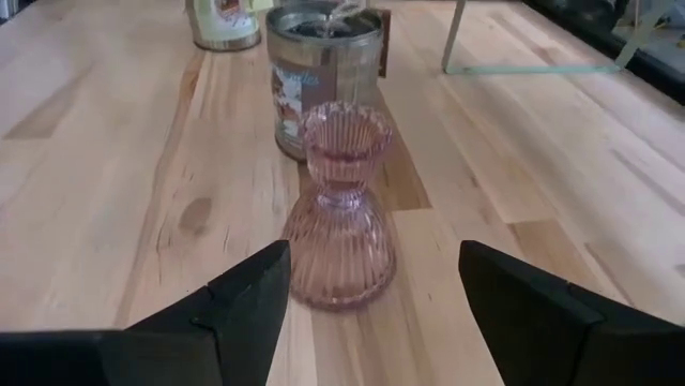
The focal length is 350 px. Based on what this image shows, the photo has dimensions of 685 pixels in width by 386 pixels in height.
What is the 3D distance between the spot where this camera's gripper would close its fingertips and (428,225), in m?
0.121

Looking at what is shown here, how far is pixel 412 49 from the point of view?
42.1 centimetres

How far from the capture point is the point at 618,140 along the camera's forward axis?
0.308 meters

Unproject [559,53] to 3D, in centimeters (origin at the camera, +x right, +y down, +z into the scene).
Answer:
(27.1, -18.3, 44.5)

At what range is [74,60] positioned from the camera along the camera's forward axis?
0.346 meters

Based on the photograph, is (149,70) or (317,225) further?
(149,70)

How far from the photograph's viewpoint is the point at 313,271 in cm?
17.6

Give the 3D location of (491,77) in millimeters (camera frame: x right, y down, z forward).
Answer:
(156, -128, 380)

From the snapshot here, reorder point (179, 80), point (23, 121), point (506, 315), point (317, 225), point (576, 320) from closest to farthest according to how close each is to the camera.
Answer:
point (576, 320)
point (506, 315)
point (317, 225)
point (23, 121)
point (179, 80)

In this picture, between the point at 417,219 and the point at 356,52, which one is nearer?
the point at 356,52

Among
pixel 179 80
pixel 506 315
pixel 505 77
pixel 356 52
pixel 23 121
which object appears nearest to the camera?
pixel 506 315

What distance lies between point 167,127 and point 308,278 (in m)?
0.189

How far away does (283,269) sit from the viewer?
0.308 feet

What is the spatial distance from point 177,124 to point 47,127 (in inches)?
3.81

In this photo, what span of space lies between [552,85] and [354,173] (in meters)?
0.346

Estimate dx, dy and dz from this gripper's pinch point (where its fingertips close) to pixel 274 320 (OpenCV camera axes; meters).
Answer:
(-0.030, 0.013, -0.021)

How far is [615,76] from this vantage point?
40.5 centimetres

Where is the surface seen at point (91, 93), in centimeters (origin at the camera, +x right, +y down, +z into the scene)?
(-23.1, -9.0, 30.6)

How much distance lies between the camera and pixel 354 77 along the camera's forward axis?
0.712 ft

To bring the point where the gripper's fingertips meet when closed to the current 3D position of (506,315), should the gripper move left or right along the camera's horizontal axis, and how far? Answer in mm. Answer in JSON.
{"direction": "right", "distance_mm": 26}

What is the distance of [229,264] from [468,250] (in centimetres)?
14.0

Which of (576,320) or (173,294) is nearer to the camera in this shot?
(576,320)

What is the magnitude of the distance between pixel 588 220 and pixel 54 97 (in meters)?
0.437

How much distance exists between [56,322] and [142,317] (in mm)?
39

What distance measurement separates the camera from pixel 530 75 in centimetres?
39.1

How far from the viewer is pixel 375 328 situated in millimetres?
173

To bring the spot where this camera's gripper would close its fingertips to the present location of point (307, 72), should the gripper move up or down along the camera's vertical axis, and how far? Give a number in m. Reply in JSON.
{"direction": "up", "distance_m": 0.092}
